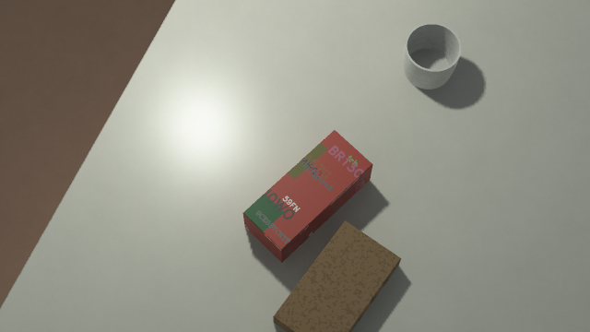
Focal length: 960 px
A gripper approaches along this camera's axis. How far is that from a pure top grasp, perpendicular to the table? 23 deg
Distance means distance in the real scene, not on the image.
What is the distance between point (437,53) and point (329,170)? 24.8 cm
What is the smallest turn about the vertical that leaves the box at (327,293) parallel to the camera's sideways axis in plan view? 54 deg
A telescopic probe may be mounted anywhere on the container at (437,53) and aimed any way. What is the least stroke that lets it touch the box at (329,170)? 13.5 cm
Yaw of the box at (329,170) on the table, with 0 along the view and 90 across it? 45 deg
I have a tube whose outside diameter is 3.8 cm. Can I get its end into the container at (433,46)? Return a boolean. true
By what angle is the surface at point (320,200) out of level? 0 deg
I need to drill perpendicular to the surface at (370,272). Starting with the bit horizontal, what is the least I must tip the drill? 90 deg
